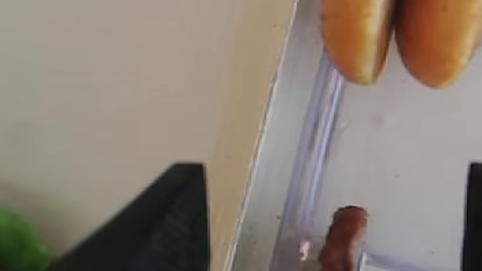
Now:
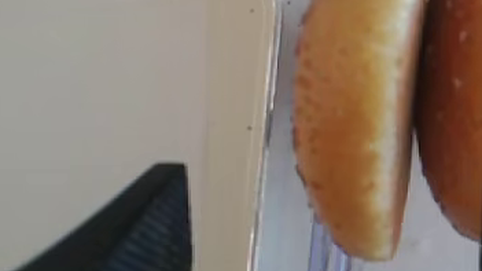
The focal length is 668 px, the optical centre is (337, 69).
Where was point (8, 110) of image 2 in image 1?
out of view
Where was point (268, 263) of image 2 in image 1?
[275, 122]
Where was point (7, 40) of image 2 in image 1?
out of view
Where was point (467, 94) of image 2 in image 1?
out of view
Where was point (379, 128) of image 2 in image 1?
out of view
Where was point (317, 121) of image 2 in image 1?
out of view
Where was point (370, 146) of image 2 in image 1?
out of view
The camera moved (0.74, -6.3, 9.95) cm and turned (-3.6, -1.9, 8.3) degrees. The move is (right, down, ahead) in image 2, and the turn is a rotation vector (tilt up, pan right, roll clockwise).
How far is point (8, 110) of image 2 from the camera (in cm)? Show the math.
Match in image 1: out of view, so can't triangulate
Depth by eye ~ 25.9 cm
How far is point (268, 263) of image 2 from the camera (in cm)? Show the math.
Match in image 1: (275, 122)
Lens distortion: small
Corrected for the turn = (275, 122) rotated by (3.6, 1.9, -8.3) degrees = (303, 87)
Shift in y = 87 - 263 = -176 px
Pixels from centre = 87 - 69 = 18 px
Depth = (focal length * move down - pixels from centre * move ahead) / shift = (668 * (-6.3) - 18 * 9.95) / (-176) = (-4208.4 - 179.1) / (-176) = -4387.5 / (-176) = 24.9 cm
